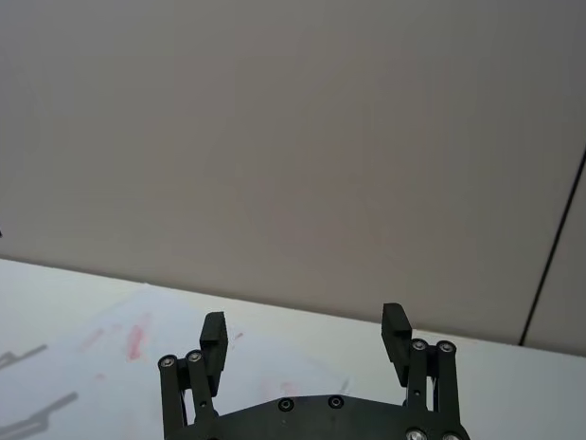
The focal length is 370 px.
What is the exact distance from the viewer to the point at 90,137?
1.503 ft

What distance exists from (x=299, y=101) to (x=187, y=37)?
13.6 centimetres

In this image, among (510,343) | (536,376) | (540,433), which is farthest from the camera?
(510,343)

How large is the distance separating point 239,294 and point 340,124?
0.26 meters

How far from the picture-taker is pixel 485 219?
1.330 feet

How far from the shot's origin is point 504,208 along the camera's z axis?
1.305 feet

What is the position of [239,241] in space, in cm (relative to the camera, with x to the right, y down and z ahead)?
(-6.8, 2.7, 47.2)

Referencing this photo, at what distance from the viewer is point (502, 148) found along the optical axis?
37.7 centimetres

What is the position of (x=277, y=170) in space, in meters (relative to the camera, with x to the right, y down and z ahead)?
(-0.017, -0.057, 0.428)

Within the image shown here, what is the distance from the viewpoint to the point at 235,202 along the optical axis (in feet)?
1.49

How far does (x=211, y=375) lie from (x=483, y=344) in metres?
0.39

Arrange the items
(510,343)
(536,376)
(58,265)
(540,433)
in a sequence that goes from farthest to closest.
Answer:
(58,265) → (510,343) → (536,376) → (540,433)

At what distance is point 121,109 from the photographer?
0.44m

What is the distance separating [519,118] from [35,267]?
64.3 cm

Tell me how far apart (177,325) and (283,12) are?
35.9 cm

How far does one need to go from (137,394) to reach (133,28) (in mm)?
375

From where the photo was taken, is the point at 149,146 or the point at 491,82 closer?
the point at 491,82

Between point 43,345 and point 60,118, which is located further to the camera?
point 60,118

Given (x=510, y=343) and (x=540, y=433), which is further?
(x=510, y=343)

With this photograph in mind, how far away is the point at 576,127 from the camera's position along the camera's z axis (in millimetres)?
358

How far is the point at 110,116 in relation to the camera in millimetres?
442

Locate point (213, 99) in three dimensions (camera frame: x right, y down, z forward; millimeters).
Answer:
(-88, -133, 412)

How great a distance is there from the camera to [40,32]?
421mm
